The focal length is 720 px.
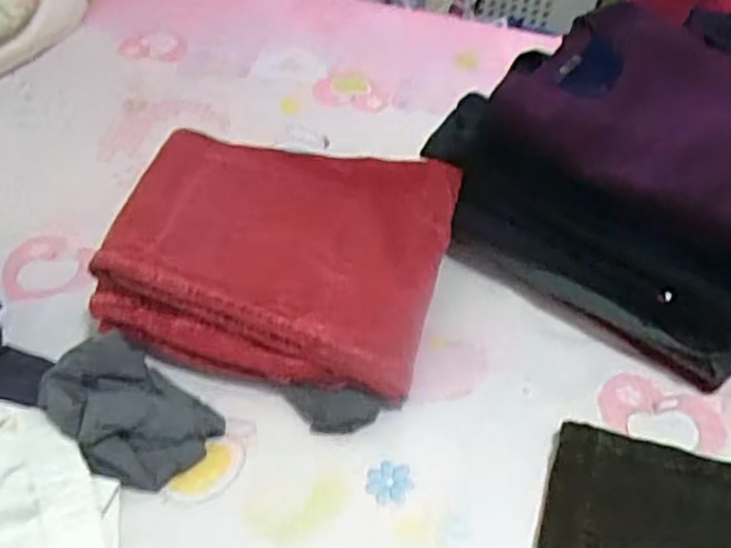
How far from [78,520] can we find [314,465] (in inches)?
7.39

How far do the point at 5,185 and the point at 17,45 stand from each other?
261 mm

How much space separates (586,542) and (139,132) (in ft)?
2.339

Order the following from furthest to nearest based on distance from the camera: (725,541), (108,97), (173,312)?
1. (108,97)
2. (173,312)
3. (725,541)

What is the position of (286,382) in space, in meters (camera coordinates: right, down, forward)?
(-0.070, 0.096, 0.640)

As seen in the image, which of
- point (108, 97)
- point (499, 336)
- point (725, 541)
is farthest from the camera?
point (108, 97)

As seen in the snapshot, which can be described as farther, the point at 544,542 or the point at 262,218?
the point at 262,218

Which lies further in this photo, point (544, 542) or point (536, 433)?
point (536, 433)

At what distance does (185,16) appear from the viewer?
119.6 centimetres

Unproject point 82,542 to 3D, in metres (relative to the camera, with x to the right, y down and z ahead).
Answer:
(-0.209, 0.199, 0.528)

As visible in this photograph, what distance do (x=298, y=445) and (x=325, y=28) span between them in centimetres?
79.7

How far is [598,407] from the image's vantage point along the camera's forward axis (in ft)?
2.191

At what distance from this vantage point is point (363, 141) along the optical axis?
3.255 feet

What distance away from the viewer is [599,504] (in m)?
0.574

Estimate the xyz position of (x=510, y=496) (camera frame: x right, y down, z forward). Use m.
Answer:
(0.120, 0.184, 0.604)

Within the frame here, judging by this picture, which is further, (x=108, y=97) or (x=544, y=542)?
(x=108, y=97)

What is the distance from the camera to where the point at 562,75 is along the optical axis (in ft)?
2.438

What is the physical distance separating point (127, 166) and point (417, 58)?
0.478 meters

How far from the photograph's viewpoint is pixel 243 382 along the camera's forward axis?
657 mm

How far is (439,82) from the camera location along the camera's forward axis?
111.7 cm

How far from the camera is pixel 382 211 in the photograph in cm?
71.9

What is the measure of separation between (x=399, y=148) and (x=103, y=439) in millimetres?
587

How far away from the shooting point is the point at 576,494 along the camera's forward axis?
0.578 metres
